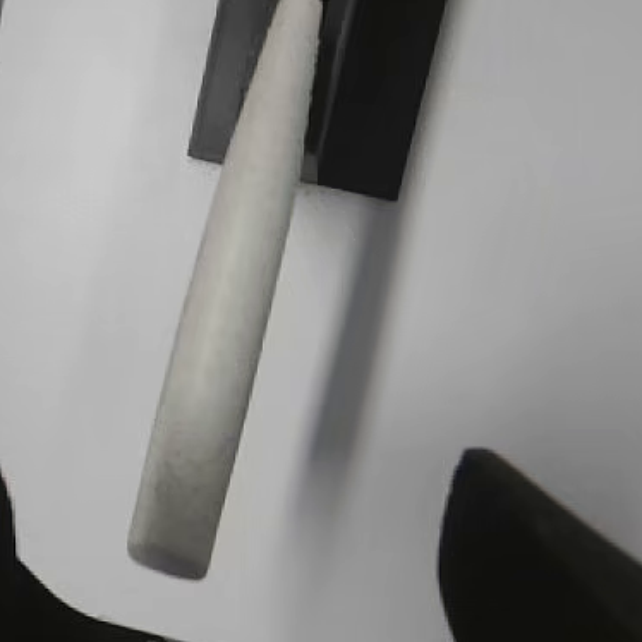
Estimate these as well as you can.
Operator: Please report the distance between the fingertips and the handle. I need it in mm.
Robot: 59
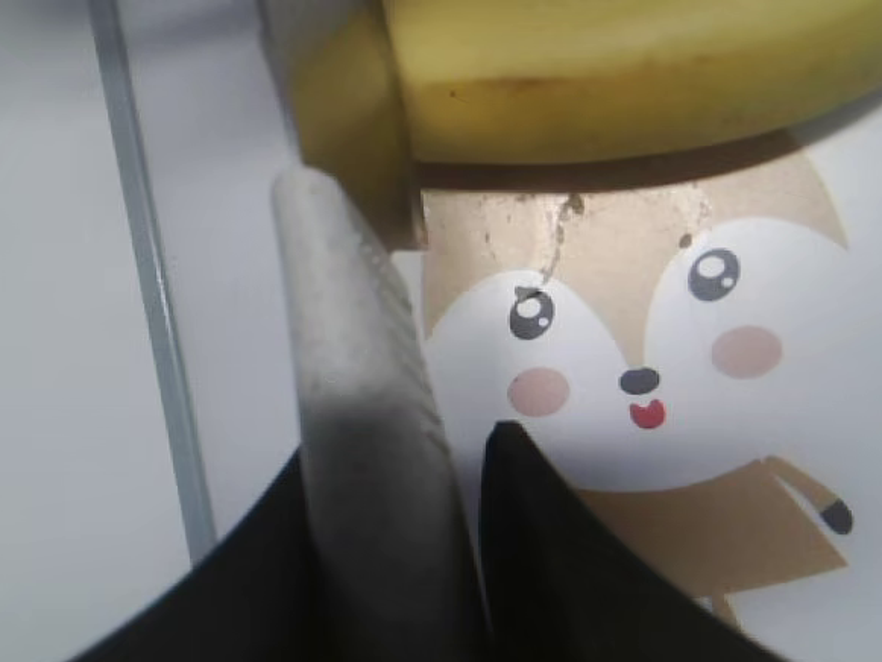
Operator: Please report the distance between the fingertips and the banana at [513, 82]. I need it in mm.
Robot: 74
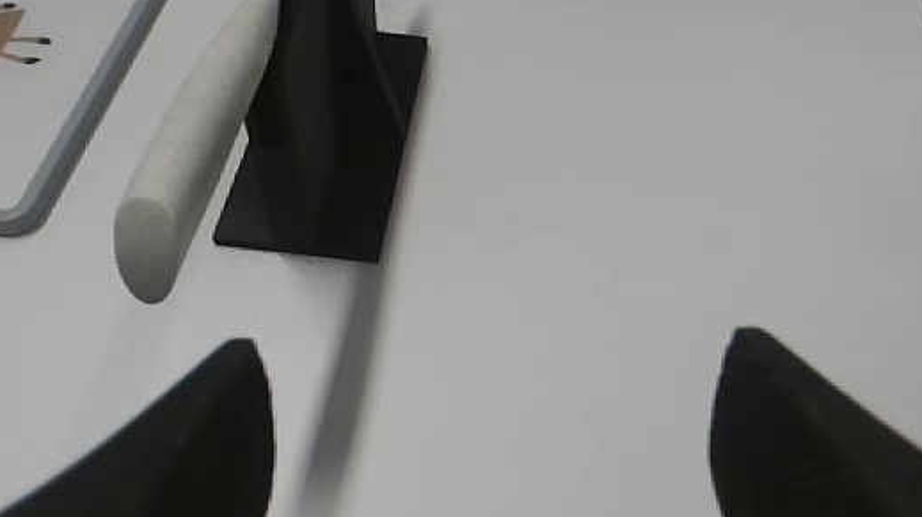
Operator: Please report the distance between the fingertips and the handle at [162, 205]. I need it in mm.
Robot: 160
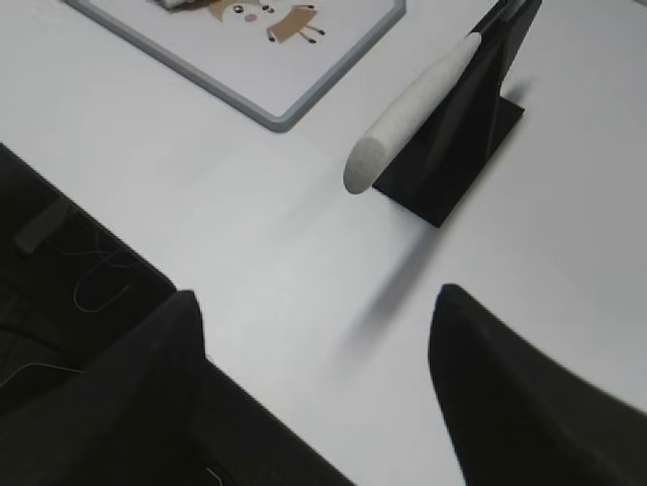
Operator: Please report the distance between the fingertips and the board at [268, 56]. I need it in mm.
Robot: 392
